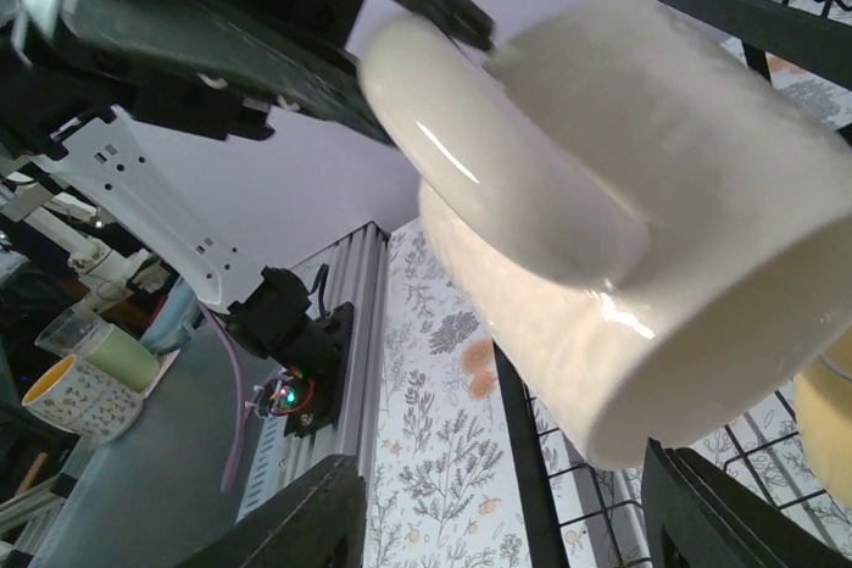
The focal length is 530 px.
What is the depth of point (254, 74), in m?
0.099
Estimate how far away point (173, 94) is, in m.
0.141
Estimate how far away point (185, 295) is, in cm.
98.0
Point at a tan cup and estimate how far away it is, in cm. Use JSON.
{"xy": [76, 396], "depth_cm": 74.0}
